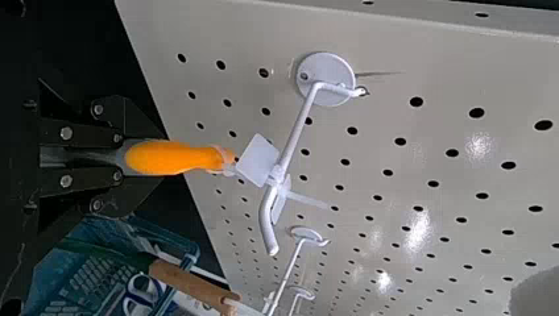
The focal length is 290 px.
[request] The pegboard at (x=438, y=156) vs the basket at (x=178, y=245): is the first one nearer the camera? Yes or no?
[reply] yes
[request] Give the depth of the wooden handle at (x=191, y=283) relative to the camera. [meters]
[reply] 0.255m
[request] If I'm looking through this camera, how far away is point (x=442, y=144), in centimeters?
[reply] 16.2cm
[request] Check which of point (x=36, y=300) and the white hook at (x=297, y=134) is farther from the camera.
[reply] point (x=36, y=300)
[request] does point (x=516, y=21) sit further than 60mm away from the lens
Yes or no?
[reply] yes
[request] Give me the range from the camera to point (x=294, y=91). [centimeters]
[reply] 17.3cm
